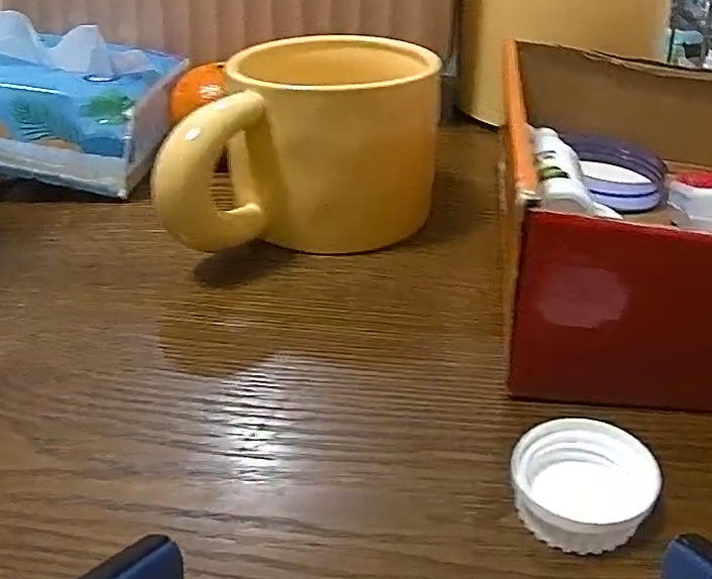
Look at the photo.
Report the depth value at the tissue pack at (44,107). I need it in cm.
35.7 cm.
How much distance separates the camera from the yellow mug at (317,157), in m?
0.305 m.
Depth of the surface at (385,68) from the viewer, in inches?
14.2 in.
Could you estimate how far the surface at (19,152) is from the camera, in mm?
369 mm.
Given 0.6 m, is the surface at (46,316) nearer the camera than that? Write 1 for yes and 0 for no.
1
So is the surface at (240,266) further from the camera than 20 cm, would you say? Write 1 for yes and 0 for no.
1
